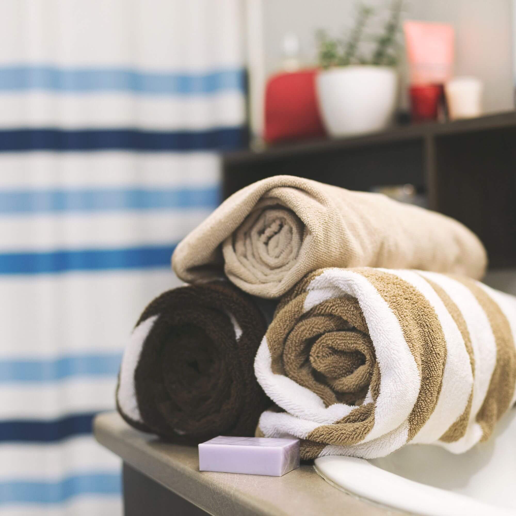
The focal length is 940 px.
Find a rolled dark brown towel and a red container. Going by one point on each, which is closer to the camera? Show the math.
Rolled dark brown towel: at (194, 364), depth: about 89.9 cm
Red container: at (292, 107), depth: about 154.6 cm
Compare the depths: 89.9 < 154.6
Closer to the camera: rolled dark brown towel
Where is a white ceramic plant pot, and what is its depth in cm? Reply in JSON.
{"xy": [356, 98], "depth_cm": 140.3}
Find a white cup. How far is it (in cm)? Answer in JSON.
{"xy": [464, 97], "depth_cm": 133.4}
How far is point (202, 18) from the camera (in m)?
1.680
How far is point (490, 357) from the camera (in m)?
0.899
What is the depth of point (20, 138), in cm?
154.5
